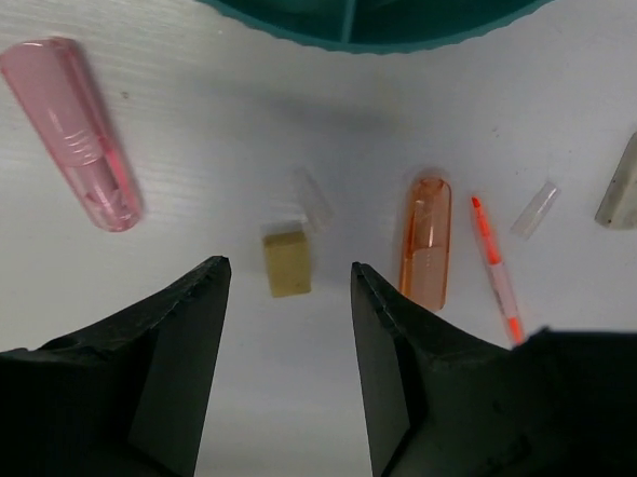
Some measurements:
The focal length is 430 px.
### which way to nudge the arm for the pink pen at (x=43, y=71), left or right
Reply in plain English.
In the photo, the pink pen at (x=43, y=71) is found to the left of the gripper.

### Compute the depth of the pink pen at (x=43, y=71) in camera coordinates. A rough figure will do. Reply in plain English.
The pink pen at (x=43, y=71) lies at roughly 0.16 m from the camera.

